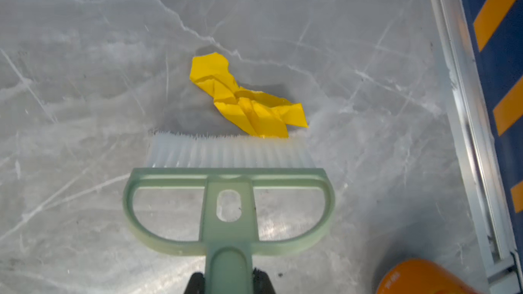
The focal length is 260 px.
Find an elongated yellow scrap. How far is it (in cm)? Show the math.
Pixel: (261, 113)
Endpoints: (191, 67), (286, 125)
Apparent size = √((286 - 191)² + (125 - 67)²) = 111 px
Physical size ≈ 7.6 cm
Depth = focal length × physical size / apparent size = 260 × 7.6 / 111 = 17.8 cm
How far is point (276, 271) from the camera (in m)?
0.199
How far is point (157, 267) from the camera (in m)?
0.188
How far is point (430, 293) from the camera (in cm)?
17.0
